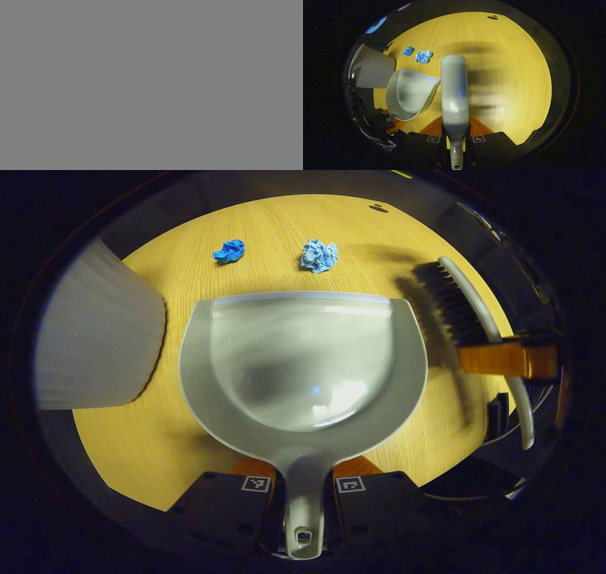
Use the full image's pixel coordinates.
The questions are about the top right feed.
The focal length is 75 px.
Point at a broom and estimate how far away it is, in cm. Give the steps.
Location: (454, 92)
Endpoints: (441, 112), (468, 111)
Span in pixels = sqrt((468 - 441)^2 + (112 - 111)^2) = 27 px
Real span ≈ 3.5 cm
Depth = focal length * real span / span in pixels = 75 * 3.5 / 27 = 9.7 cm
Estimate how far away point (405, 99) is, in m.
0.229
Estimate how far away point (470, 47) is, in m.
0.190
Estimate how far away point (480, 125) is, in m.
0.097
